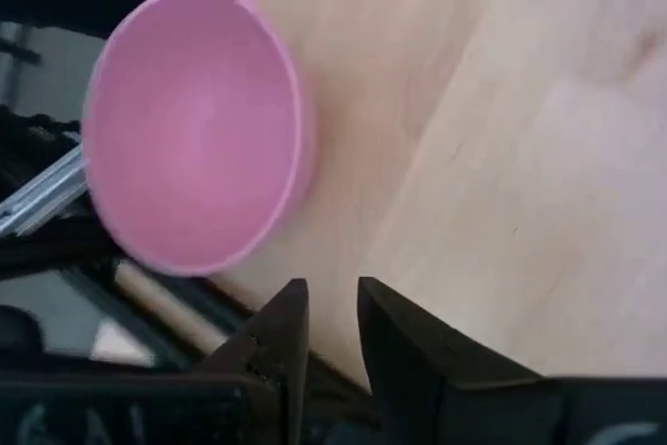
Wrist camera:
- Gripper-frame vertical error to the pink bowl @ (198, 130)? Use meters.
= up 0.021
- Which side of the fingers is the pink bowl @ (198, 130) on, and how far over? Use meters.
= left 0.075
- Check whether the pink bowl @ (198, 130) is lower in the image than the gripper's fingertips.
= no
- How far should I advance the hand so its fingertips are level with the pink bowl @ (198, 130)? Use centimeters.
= 17.6
